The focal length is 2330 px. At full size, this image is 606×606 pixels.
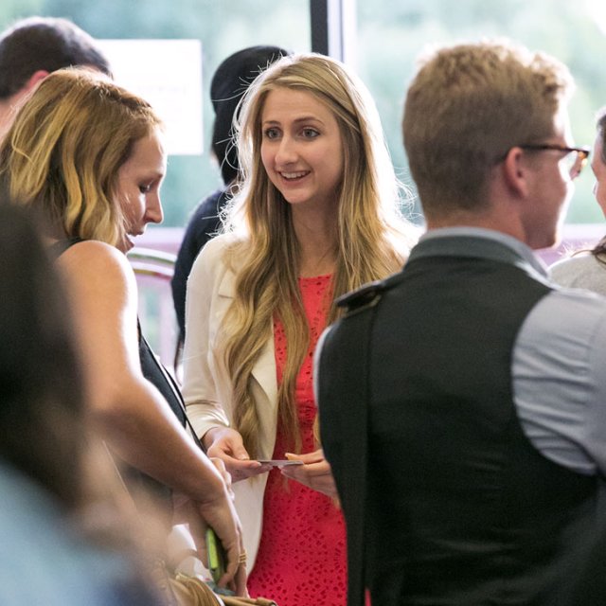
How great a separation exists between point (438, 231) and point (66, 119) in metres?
1.06

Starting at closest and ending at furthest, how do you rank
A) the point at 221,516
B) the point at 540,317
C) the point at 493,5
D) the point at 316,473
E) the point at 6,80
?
the point at 540,317
the point at 221,516
the point at 316,473
the point at 6,80
the point at 493,5

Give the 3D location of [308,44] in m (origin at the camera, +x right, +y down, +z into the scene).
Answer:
(0.02, -1.09, 9.87)

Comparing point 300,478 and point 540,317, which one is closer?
point 540,317

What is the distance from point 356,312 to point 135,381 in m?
0.52

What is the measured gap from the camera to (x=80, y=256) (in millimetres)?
3600

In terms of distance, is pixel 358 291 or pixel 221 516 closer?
pixel 358 291

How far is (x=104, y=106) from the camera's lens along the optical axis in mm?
3902

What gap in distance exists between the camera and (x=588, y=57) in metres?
10.1

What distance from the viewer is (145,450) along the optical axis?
139 inches

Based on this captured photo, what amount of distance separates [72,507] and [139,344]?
2.26m

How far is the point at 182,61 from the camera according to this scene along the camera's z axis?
1006 centimetres

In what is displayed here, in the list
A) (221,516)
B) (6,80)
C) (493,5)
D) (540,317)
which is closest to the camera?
(540,317)

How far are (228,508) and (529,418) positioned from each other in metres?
1.17

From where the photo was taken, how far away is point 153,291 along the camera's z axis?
1001 cm

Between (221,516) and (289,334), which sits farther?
(289,334)

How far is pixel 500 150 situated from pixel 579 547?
1.72 feet

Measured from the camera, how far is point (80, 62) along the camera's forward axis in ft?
21.4

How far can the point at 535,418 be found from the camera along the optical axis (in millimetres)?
2691

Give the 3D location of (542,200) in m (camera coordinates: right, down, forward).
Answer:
(0.31, -0.13, 3.01)

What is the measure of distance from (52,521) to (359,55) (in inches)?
336

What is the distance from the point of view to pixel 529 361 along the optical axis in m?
2.70

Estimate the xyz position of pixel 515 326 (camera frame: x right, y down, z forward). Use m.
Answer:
(0.25, 0.03, 2.72)
